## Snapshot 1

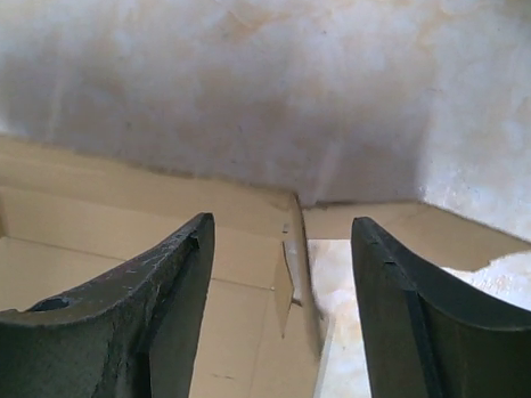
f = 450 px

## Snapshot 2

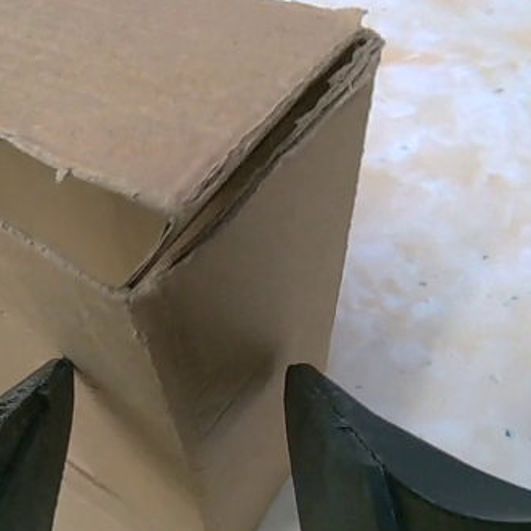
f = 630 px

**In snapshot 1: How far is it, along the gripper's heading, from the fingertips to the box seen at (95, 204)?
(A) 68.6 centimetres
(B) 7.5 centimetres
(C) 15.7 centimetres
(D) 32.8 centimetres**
(C)

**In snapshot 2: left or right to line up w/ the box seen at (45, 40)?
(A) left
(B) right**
(A)

